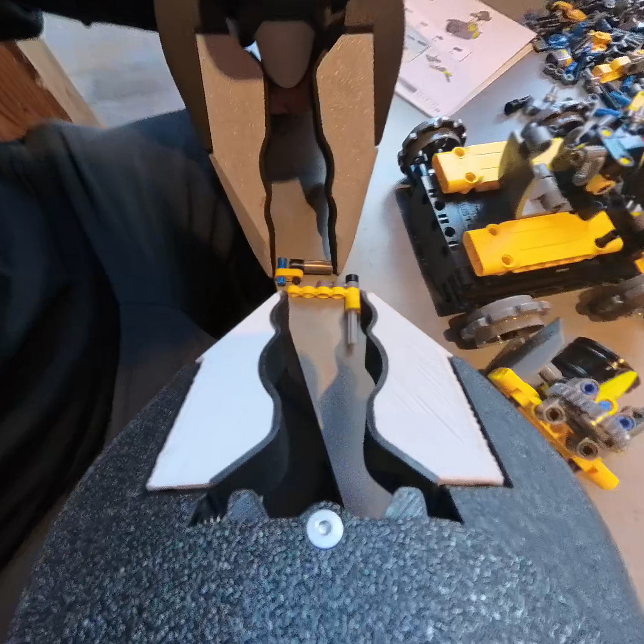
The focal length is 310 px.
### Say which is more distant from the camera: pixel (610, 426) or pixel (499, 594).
pixel (610, 426)

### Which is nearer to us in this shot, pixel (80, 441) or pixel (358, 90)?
pixel (358, 90)

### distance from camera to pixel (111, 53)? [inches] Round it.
48 inches

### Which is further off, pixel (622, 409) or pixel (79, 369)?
pixel (79, 369)

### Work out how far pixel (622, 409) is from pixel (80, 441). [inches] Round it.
12 inches

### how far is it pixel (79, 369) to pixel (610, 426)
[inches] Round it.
11 inches

